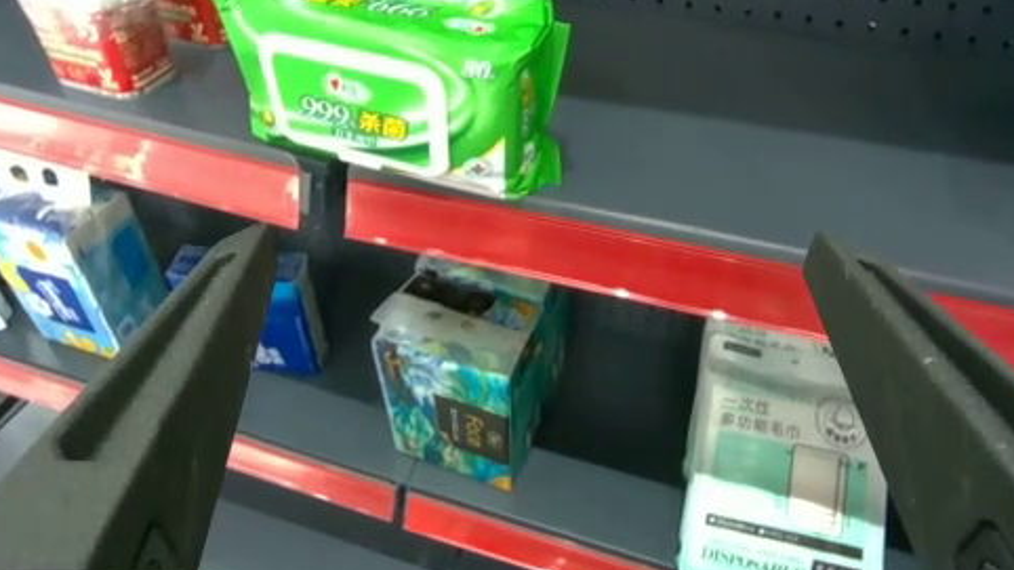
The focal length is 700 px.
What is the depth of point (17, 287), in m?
0.82
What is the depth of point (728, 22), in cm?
58.8
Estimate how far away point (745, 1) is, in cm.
57.4
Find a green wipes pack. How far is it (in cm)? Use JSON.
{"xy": [402, 64], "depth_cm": 35.9}
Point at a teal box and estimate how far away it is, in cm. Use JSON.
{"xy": [70, 253], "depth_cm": 72.2}
